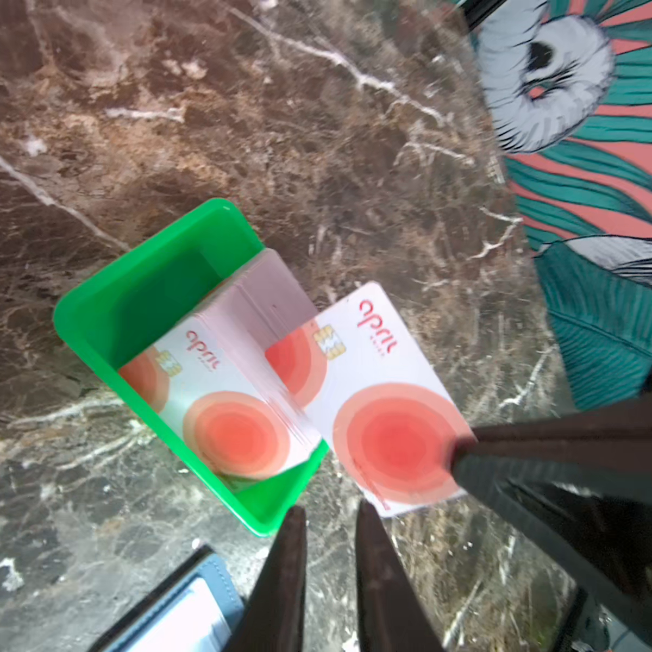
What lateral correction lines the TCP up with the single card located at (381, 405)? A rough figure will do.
2 centimeters to the right.

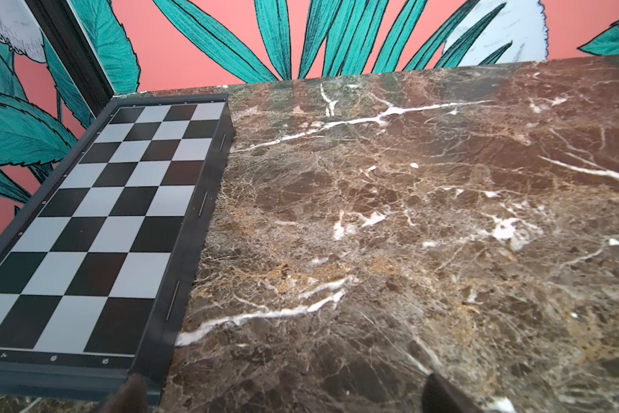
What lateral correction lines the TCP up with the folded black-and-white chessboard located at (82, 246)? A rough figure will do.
13 centimeters to the left.

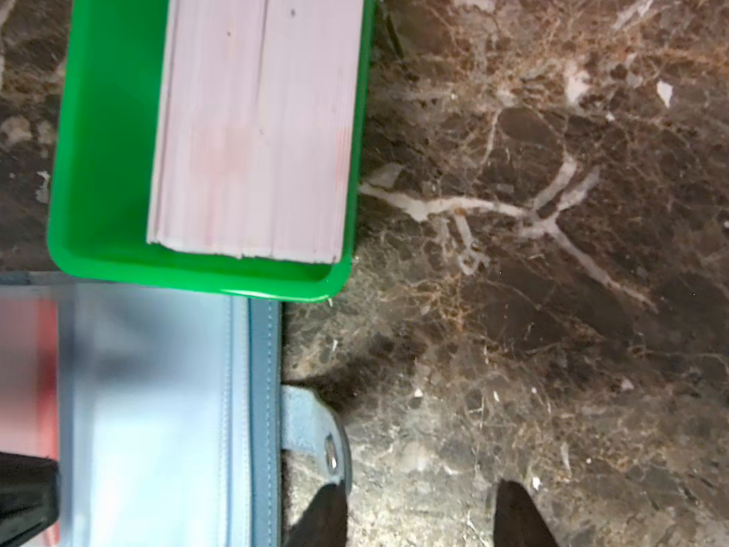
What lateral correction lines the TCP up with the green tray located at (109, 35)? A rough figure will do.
10 centimeters to the left.

